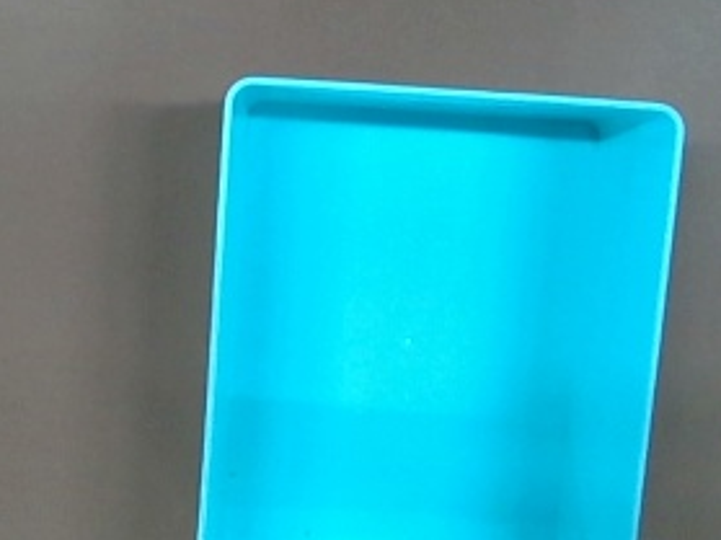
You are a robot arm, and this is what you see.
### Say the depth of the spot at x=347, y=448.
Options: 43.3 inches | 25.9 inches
25.9 inches

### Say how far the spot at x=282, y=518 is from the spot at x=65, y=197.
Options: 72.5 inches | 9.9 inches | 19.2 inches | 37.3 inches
9.9 inches

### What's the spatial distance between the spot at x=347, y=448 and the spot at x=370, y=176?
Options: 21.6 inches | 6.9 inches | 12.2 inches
6.9 inches

